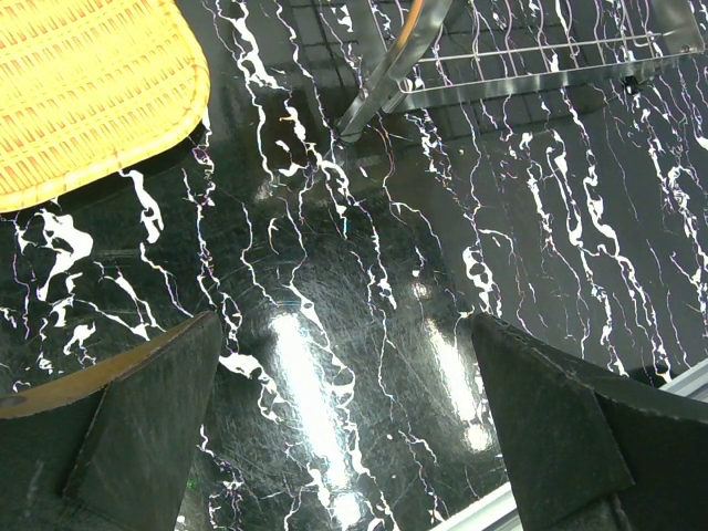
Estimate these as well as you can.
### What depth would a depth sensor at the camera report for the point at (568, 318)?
Depth: 41.7 centimetres.

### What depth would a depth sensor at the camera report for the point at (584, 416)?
Depth: 8.0 centimetres.

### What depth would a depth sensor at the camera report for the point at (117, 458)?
Depth: 8.2 centimetres.

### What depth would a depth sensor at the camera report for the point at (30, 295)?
Depth: 26.8 centimetres.

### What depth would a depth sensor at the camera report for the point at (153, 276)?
Depth: 29.4 centimetres.

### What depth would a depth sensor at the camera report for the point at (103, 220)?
Depth: 28.8 centimetres.

